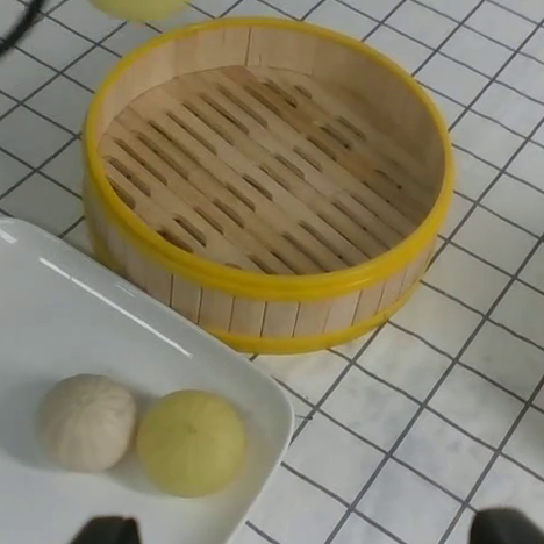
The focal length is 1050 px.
Width-wise, the steamer basket located at <271, 169> comes in at 226 mm.
The estimated depth of the steamer basket located at <271, 169> from the camera is 662 mm.
